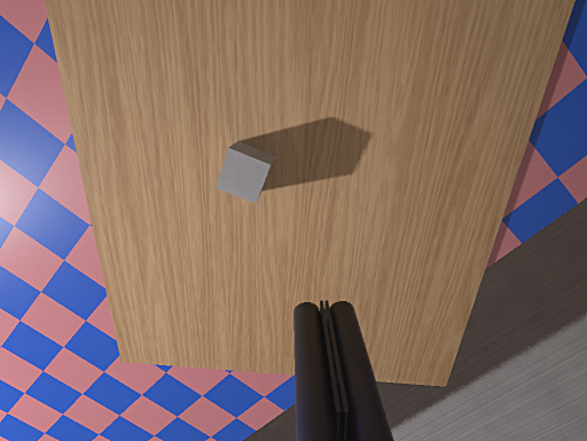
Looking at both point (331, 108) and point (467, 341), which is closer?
point (331, 108)

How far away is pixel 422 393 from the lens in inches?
22.74

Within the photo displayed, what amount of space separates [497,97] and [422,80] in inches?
1.67

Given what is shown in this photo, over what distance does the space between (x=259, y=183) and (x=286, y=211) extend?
3.8 cm

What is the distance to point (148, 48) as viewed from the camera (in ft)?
0.559

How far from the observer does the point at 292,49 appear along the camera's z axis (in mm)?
168

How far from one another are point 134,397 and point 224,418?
0.271 ft

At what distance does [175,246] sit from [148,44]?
123 millimetres

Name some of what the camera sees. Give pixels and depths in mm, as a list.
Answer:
- block (244, 171): 170 mm

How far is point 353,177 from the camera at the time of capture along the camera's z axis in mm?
193

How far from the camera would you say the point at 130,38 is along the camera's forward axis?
0.554ft

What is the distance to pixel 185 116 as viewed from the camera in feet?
0.601

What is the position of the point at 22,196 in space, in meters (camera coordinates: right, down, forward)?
(-0.183, -0.016, 0.210)

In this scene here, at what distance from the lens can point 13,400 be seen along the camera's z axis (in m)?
0.290

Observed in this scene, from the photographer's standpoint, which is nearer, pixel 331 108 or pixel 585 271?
pixel 331 108

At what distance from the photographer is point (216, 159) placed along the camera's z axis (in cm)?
19.2

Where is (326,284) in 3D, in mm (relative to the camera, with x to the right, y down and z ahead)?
(23, 46, 223)

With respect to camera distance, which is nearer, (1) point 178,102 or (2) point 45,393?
(1) point 178,102
